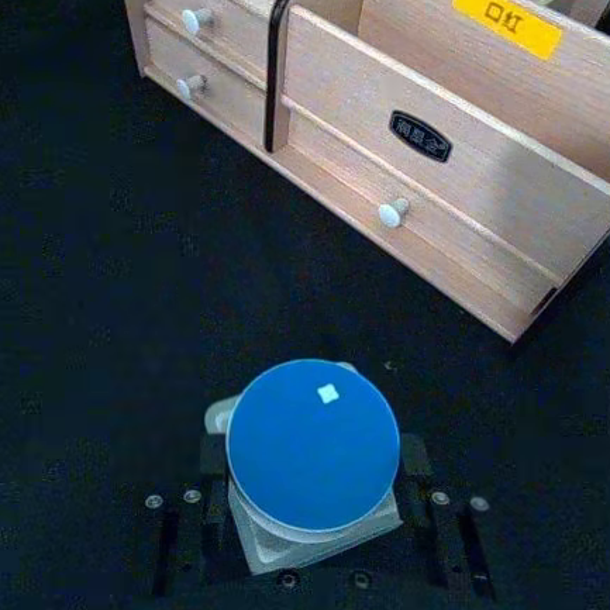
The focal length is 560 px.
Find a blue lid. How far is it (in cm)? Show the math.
Location: (313, 434)
Edge pixels: (230, 424), (396, 466)
Apparent size = √((396 − 230)² + (466 − 424)²) = 171 px
Physical size ≈ 4.6 cm
Depth = focal length × physical size / apparent size = 560 × 4.6 / 171 = 15.1 cm
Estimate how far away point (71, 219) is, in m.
0.284
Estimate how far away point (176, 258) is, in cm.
27.4
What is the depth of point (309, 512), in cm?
14.2
